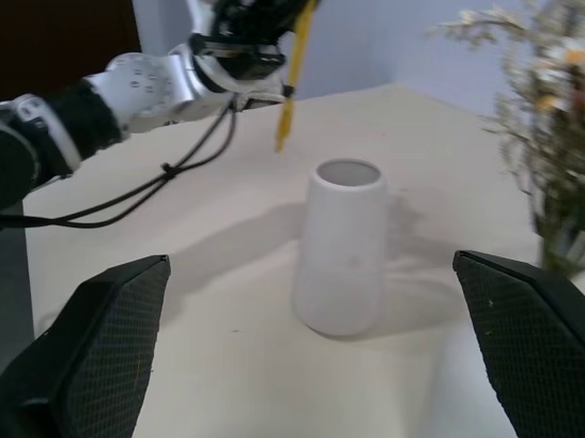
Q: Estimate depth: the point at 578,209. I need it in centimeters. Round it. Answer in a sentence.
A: From the lens, the point at 578,209 is about 18 centimeters away.
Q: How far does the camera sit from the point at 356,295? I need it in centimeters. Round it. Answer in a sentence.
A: The distance between the lens and the point at 356,295 is 34 centimeters.
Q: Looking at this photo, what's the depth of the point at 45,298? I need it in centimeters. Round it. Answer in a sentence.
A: The point at 45,298 is at a depth of 38 centimeters.
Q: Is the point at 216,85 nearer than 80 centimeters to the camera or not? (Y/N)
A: Y
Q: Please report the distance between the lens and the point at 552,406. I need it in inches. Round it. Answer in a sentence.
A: The point at 552,406 appears at a camera distance of 3 inches.
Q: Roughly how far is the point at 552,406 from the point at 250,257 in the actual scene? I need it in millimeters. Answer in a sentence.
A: The distance of the point at 552,406 from the point at 250,257 is about 386 millimeters.
